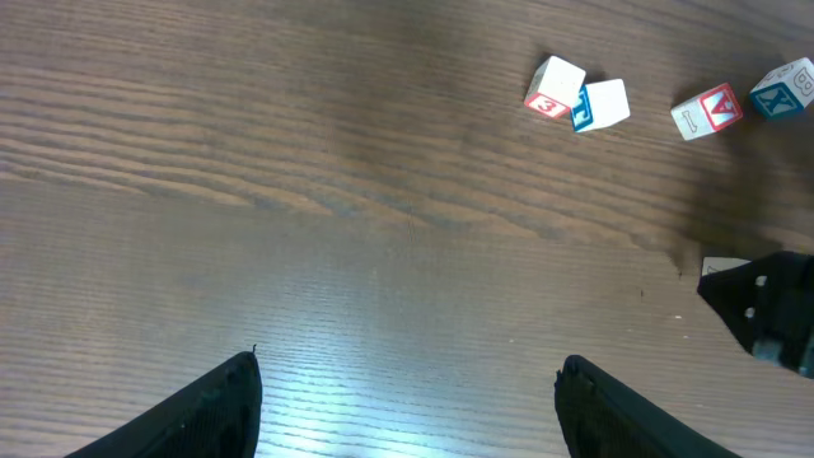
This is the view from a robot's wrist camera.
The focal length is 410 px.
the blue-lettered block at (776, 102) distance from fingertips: 41.3 cm.
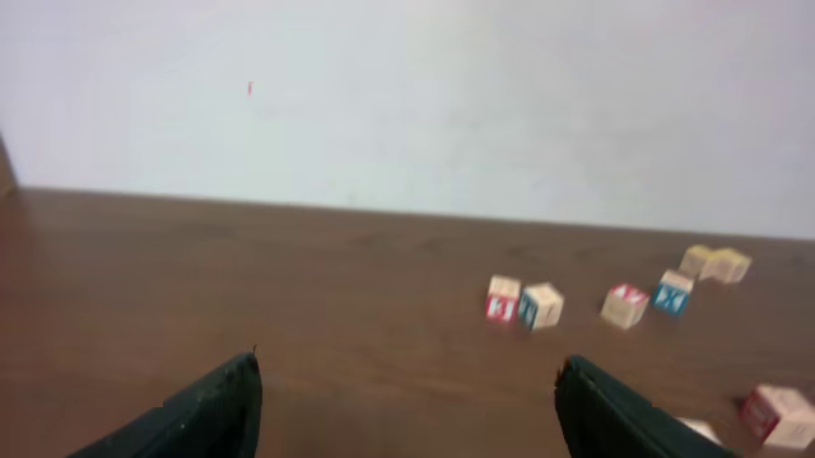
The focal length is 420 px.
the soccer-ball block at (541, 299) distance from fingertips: 33.2 cm.
